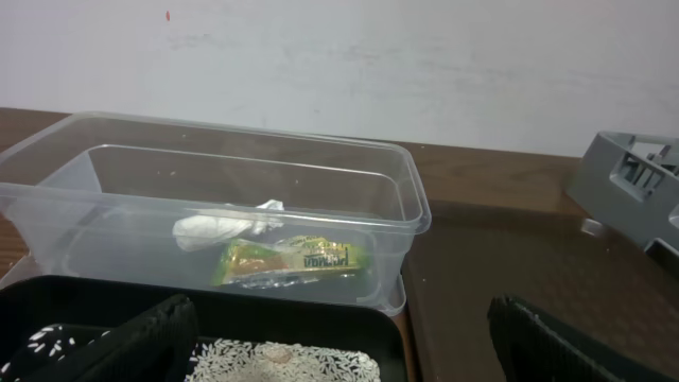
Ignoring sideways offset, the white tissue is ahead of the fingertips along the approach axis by 14 cm.
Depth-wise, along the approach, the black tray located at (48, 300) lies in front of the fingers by 11 cm.
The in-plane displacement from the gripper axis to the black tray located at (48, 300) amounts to 21 cm left and 10 cm down.
